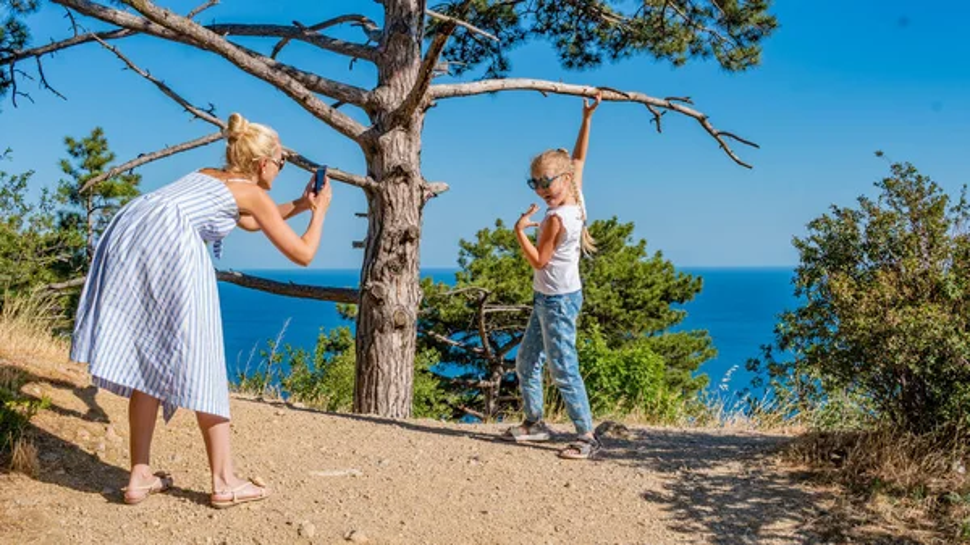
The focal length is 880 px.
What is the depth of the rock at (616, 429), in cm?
639.3
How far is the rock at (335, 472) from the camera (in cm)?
489.5
